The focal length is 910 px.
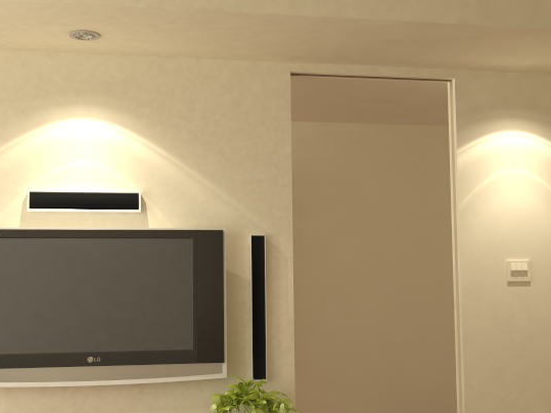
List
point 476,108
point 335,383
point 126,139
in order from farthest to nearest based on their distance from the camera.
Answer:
point 335,383
point 476,108
point 126,139

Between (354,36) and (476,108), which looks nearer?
(354,36)

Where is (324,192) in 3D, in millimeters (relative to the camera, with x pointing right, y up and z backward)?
(448, 125, -8253)

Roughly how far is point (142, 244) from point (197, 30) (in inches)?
43.1

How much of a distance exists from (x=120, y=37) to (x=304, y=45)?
92 centimetres

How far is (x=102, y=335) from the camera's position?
4.47 metres

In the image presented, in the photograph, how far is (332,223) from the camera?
8232 mm

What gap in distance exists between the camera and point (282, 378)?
186 inches

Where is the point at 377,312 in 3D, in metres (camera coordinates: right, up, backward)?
(0.93, -0.96, -8.22)

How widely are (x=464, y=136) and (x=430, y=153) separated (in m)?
3.44

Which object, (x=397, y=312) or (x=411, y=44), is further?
(x=397, y=312)

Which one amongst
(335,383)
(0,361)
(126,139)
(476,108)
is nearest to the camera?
(0,361)

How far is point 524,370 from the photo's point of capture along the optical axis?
4985 mm

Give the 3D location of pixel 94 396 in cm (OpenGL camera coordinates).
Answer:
(-91, -95, -454)

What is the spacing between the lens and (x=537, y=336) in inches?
198

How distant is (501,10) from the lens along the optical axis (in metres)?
4.34

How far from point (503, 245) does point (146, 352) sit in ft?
6.74

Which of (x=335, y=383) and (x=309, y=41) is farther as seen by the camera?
(x=335, y=383)

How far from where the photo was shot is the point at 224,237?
465cm

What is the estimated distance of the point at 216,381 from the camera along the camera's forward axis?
4665 mm

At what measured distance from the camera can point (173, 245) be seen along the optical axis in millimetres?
4588

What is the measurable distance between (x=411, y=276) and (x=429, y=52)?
3860mm

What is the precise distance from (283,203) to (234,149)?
0.39 metres
